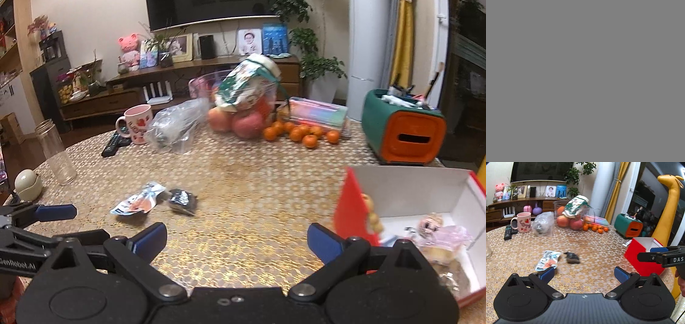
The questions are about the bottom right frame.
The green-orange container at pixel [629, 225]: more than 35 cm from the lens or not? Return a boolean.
True
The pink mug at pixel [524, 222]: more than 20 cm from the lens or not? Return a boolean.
True
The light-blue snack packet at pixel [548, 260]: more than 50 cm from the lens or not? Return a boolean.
False
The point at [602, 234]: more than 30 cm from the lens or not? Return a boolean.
True
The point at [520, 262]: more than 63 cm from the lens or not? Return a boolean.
False
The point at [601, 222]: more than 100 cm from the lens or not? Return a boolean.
False
